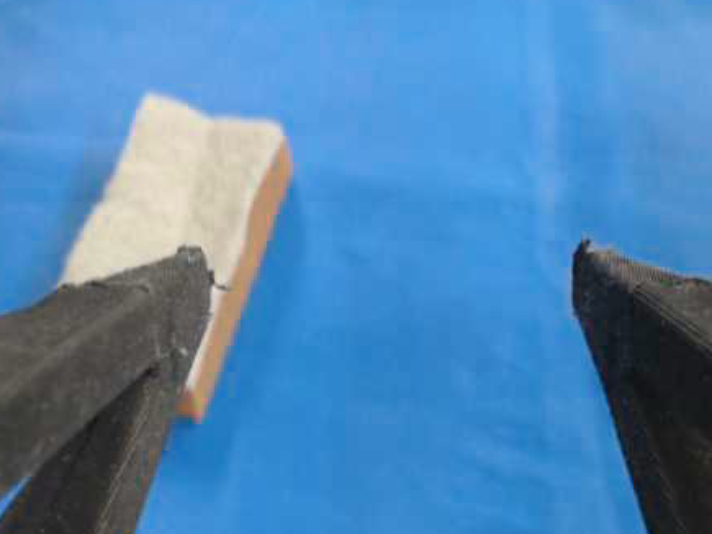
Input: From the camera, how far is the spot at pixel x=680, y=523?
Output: 5.0 inches
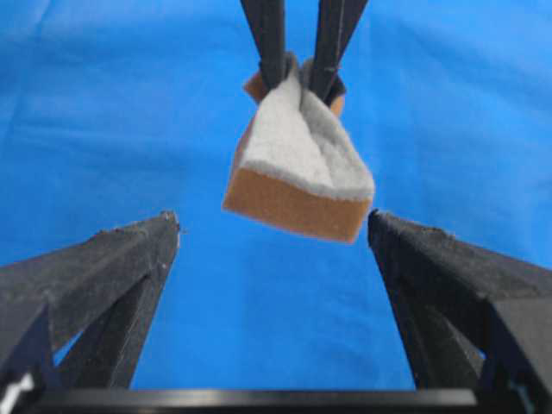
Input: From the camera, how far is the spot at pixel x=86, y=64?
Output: 17.4 inches
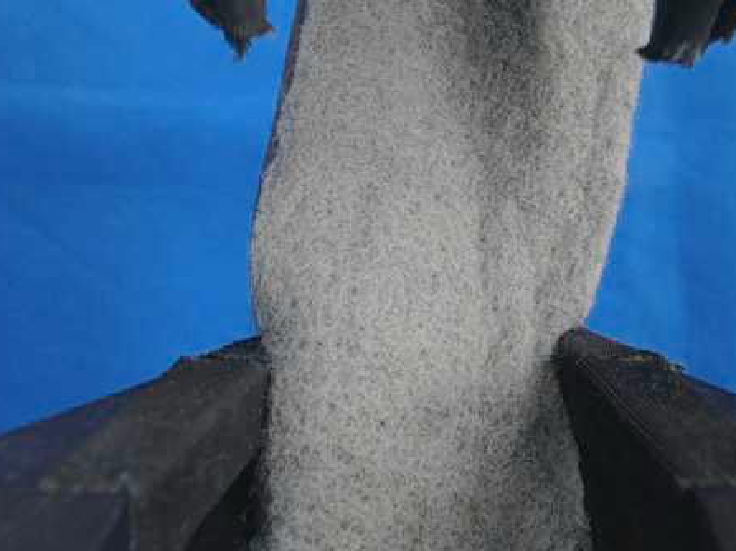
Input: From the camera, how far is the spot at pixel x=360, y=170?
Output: 5.3 inches
